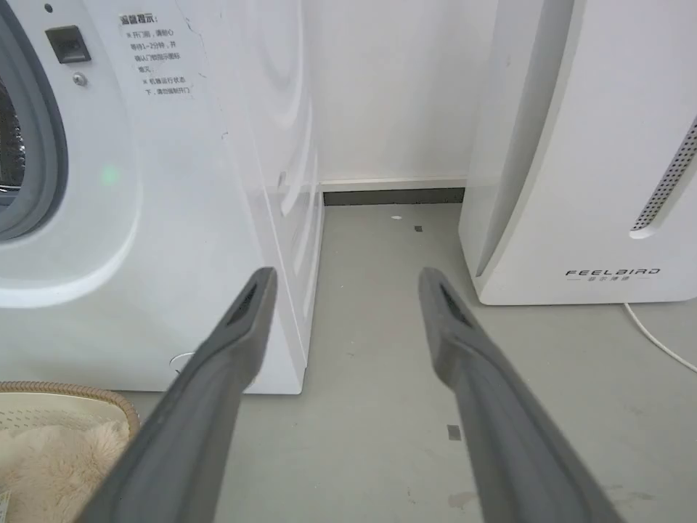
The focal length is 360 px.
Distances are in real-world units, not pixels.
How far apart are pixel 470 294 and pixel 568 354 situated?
7.24 inches

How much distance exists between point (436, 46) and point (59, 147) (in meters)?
0.623

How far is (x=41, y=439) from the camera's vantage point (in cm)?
39.0

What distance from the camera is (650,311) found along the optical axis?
631 millimetres

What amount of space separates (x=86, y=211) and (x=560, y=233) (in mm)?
576

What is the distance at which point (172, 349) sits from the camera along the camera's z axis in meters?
0.447

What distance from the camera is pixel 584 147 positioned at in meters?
0.412

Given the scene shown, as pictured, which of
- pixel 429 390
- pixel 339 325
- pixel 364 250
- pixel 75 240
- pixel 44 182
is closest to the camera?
pixel 44 182

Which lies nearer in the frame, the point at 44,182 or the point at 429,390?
the point at 44,182

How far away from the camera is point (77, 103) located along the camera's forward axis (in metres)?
0.255

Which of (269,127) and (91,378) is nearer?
(269,127)

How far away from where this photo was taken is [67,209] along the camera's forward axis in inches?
12.78

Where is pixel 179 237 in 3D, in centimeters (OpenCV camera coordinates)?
(-15.0, -2.2, 31.5)

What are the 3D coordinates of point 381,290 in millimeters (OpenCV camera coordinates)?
(65, 57, 705)

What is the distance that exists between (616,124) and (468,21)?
0.366m

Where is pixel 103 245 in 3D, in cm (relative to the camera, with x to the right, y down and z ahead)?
(-24.6, -1.6, 35.2)

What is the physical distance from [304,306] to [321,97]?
1.432 ft

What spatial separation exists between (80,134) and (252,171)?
0.443 ft

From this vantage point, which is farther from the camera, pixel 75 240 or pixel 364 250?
pixel 364 250

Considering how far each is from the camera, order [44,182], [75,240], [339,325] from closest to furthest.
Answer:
[44,182] < [75,240] < [339,325]

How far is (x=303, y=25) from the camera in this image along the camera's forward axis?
61.7cm

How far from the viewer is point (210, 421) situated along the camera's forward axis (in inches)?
2.62

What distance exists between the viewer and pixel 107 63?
23.4cm
